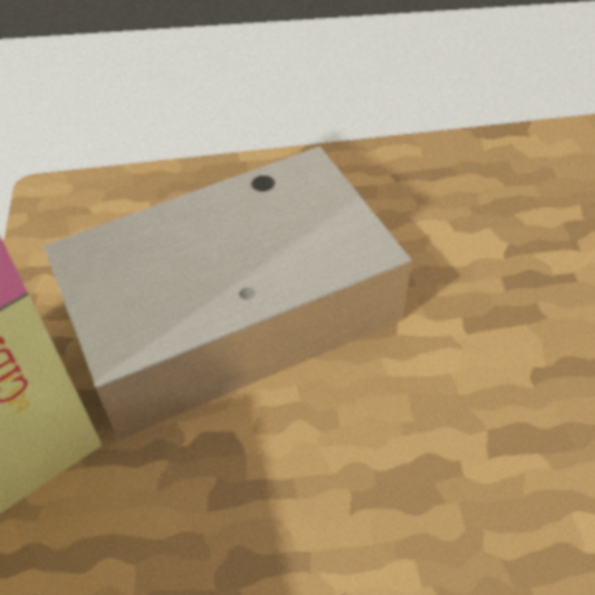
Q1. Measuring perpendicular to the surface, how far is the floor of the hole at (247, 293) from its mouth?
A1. 0.4 centimetres

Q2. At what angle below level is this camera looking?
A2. 52 deg

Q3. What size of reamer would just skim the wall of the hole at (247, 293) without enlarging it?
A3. 0.7 centimetres

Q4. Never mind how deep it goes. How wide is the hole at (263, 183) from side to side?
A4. 1.2 centimetres

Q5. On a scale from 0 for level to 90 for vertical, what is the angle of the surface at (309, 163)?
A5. 0 deg

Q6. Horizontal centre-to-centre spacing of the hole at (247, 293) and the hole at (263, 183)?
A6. 6.8 centimetres

